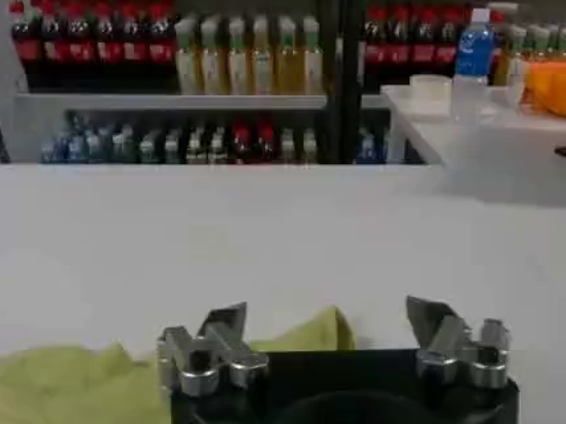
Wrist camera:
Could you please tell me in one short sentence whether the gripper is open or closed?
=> The gripper is open.
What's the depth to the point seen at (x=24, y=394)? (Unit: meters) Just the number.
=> 0.283
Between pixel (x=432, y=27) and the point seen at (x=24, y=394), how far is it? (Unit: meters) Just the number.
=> 1.318
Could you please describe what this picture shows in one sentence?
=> A gripper is held over a white surface with a yellow-green cloth on it, while shelves of bottled drinks stand in the background.
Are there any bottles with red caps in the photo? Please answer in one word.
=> Yes
